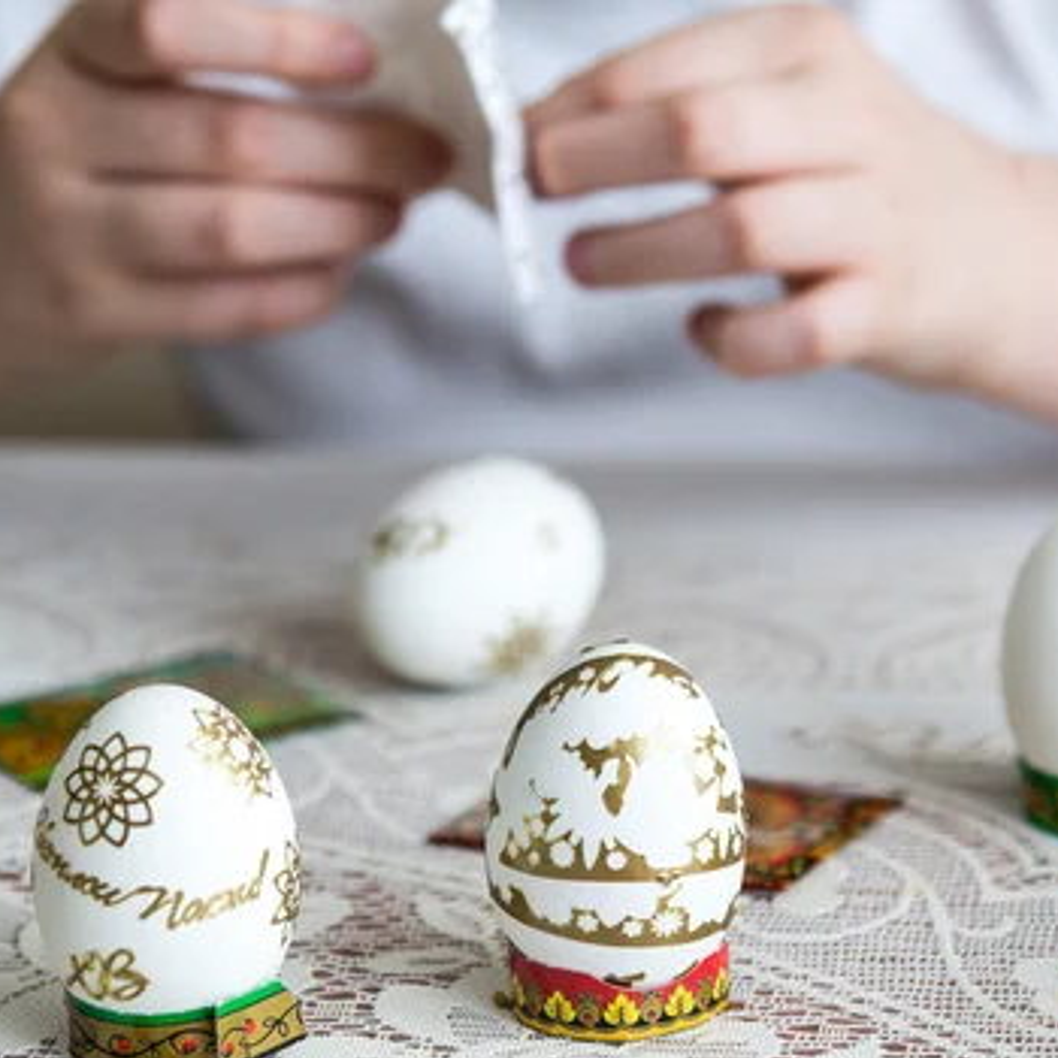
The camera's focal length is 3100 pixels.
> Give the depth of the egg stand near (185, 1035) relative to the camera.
Somewhere near 51.2 cm.
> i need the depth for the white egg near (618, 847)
About 51.5 cm.
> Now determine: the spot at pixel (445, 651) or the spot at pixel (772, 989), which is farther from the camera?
I'd go with the spot at pixel (445, 651).
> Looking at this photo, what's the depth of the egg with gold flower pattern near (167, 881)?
Estimated at 50.5 cm.
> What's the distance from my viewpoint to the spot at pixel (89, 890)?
Somewhere near 50.7 cm.
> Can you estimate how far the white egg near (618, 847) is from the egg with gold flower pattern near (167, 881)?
Best guess: 7.4 cm.
